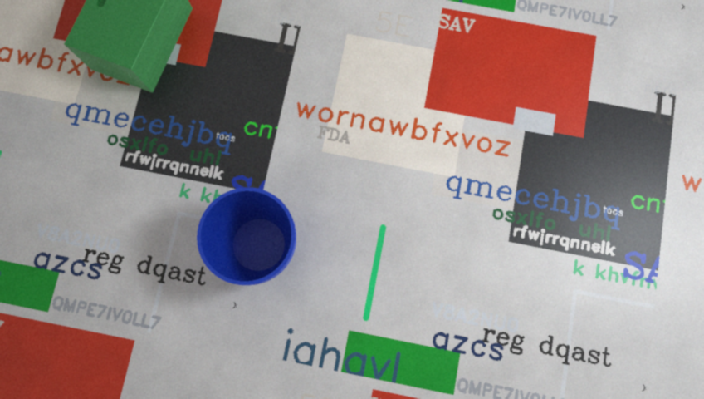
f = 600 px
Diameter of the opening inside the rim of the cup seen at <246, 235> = 65 millimetres
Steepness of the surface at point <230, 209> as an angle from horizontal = 80 degrees
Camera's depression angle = 79 degrees
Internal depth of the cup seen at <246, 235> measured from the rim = 59 millimetres
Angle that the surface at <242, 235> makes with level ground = 0 degrees
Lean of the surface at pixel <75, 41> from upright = 90 degrees
